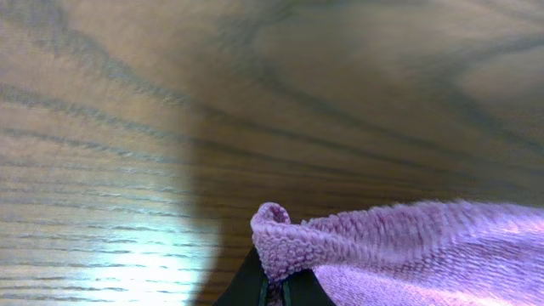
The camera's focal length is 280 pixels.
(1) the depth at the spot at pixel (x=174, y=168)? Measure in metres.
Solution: 0.128 m
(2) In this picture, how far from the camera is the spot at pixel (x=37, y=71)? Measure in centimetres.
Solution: 11.7 cm
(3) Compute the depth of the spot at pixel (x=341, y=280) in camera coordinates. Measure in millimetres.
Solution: 137 mm
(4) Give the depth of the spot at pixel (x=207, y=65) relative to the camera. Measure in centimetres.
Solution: 12.9 cm
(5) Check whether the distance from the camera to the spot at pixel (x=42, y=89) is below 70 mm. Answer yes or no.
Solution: no
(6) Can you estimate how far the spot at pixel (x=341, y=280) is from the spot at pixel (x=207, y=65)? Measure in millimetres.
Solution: 124 mm
